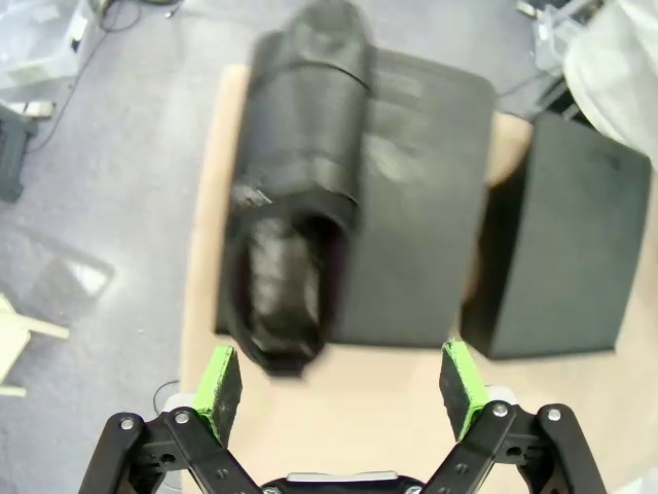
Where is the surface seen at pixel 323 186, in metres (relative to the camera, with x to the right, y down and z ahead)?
(-0.003, -0.034, 0.197)

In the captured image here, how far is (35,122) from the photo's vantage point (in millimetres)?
1141

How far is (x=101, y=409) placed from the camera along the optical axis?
1.103 m

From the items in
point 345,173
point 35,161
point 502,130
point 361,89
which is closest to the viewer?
point 345,173

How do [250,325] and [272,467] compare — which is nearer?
[250,325]

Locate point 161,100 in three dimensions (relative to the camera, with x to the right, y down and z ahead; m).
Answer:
(-0.629, -0.565, 1.229)

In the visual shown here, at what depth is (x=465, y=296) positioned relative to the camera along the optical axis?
0.397 m

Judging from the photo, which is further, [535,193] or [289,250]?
[535,193]

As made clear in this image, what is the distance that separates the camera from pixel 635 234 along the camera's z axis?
332 millimetres

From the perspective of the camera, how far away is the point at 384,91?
10.73 inches

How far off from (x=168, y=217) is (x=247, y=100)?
3.528 feet

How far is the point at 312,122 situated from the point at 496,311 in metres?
0.252

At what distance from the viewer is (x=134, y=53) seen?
1227 millimetres

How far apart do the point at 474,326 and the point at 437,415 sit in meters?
0.111

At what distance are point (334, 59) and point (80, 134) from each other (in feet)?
4.593

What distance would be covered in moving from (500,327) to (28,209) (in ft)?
5.200

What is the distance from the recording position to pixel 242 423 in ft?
1.155

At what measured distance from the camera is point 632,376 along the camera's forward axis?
1.423 feet

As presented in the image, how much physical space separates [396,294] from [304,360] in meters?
0.105

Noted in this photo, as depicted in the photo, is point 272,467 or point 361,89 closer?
point 361,89

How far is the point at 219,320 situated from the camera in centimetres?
29.0

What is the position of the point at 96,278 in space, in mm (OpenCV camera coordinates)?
(-830, 101, 1146)

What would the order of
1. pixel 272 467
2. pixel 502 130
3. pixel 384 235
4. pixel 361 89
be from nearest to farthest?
pixel 361 89
pixel 384 235
pixel 272 467
pixel 502 130
